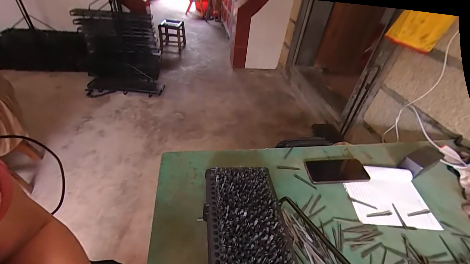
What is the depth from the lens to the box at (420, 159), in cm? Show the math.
Edge pixels: (397, 168), (432, 146)
True span across the view ≈ 12.0 cm
Span in the image = √((432 − 397)² + (168 − 146)²) = 41 px
Focal length ≈ 220 px
Distance = focal length × true span ÷ span in the image = 220 × 12.0 ÷ 41 = 64.4 cm
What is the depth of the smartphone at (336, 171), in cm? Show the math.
Edge pixels: (307, 173), (365, 169)
True span across the view ≈ 16.3 cm
Span in the image = √((365 − 307)² + (173 − 169)²) = 58 px
Distance = focal length × true span ÷ span in the image = 220 × 16.3 ÷ 58 = 61.8 cm
